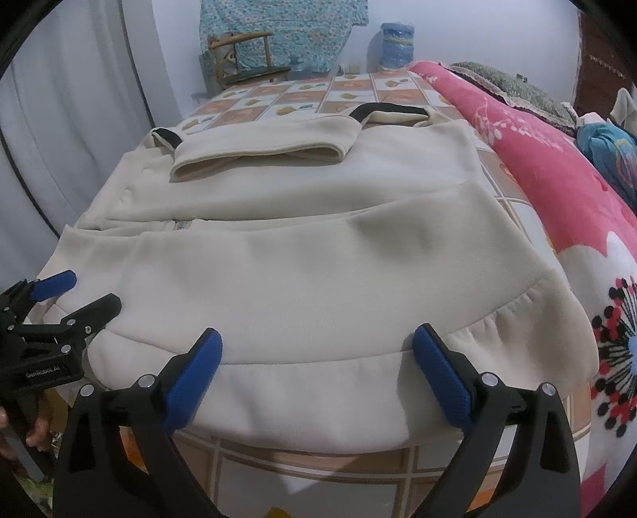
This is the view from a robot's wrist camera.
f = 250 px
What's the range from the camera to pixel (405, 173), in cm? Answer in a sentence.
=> The camera is separated from pixel (405, 173) by 17.4 cm.
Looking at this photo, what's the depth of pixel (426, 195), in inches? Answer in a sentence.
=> The distance between the lens and pixel (426, 195) is 5.5 in.
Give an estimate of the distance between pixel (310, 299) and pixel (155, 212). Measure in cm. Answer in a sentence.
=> In the real scene, pixel (310, 299) and pixel (155, 212) are separated by 16.2 cm, point to point.
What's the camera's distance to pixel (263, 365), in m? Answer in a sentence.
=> In camera coordinates, pixel (263, 365) has a depth of 0.115 m.
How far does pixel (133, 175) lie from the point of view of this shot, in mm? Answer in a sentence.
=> Pixel (133, 175) appears at a camera distance of 237 mm.
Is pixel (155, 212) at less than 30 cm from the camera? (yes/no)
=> Yes.
